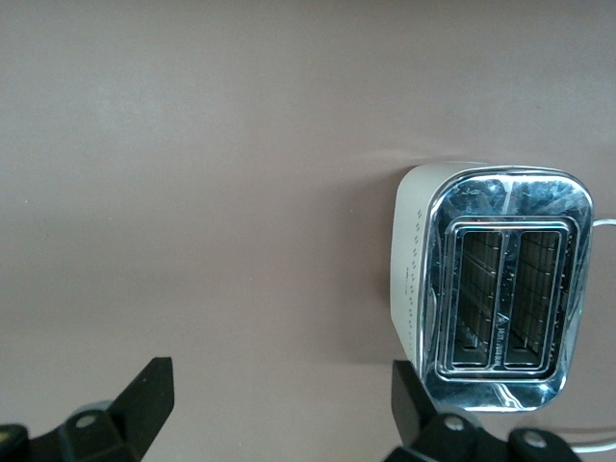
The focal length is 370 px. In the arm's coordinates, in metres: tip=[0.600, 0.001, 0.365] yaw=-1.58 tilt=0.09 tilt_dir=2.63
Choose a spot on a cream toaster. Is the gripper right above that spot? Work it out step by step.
Cream toaster: at (496, 289)
Where the gripper would land: (310, 226)
Offset right in the picture: about 0.181 m
Offset up in the picture: about -0.032 m
Picture right, in the arm's axes = (cos(yaw), sin(yaw)) = (cos(-1.58), sin(-1.58)) = (-0.009, -1.000)
Picture up, in the arm's axes = (-sin(yaw), cos(yaw)) = (1.000, -0.009)
Move = offset right * picture right + offset up * picture up = 0.181 * (-0.009, -1.000) + (-0.032) * (1.000, -0.009) = (-0.034, -0.181) m
New position = tip + move = (0.600, 0.001) + (-0.034, -0.181) = (0.566, -0.180) m
Length of the move = sqrt((-0.034)^2 + (-0.181)^2) = 0.184 m
Lined up (within 0.02 m)? 0.184 >= 0.02, so no
